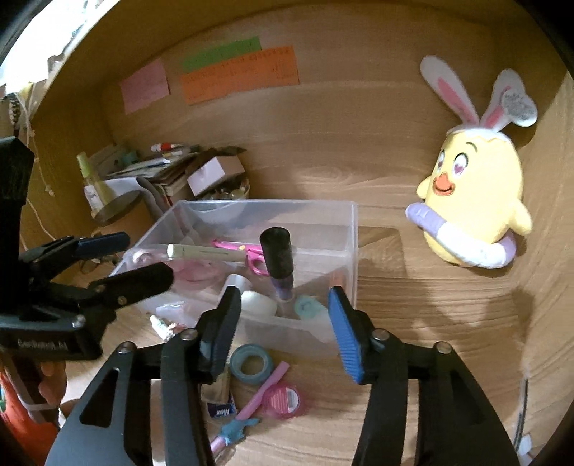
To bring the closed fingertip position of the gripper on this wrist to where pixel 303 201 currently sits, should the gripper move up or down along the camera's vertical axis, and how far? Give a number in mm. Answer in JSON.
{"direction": "up", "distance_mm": 80}

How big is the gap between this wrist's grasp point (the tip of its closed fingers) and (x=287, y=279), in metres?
0.082

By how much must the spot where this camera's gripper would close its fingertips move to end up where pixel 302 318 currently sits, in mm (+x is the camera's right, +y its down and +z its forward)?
(18, 43, 80)

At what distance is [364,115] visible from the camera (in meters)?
0.270

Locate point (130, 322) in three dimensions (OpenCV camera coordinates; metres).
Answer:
(-0.210, 0.116, 0.236)

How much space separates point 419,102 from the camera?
0.744ft

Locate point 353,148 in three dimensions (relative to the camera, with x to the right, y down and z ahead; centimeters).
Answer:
(10.8, -13.7, 30.8)

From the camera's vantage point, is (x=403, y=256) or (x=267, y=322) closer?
(x=267, y=322)

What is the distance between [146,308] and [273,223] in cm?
20.2

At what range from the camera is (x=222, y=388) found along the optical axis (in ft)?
0.509

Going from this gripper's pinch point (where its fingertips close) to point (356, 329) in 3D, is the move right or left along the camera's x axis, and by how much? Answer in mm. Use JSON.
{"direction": "right", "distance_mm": 28}

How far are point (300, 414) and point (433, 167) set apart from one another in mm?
371

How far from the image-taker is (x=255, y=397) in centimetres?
15.4

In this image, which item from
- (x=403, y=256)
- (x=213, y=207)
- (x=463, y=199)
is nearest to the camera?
(x=463, y=199)

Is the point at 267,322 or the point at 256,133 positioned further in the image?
the point at 256,133

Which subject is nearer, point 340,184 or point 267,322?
point 267,322

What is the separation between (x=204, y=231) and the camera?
0.343 meters

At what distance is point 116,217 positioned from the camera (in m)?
0.243

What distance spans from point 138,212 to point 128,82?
318mm

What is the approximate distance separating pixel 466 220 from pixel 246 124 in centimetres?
33.8

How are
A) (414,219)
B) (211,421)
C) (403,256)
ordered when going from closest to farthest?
(211,421) < (414,219) < (403,256)

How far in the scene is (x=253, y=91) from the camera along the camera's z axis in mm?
287

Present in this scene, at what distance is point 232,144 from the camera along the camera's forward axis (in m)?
0.354

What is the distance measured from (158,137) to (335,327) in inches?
18.39

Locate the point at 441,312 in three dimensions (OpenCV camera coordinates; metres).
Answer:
(0.176, 0.082, 0.189)

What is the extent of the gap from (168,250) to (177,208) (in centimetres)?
11.8

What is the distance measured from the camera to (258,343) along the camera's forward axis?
19.3 centimetres
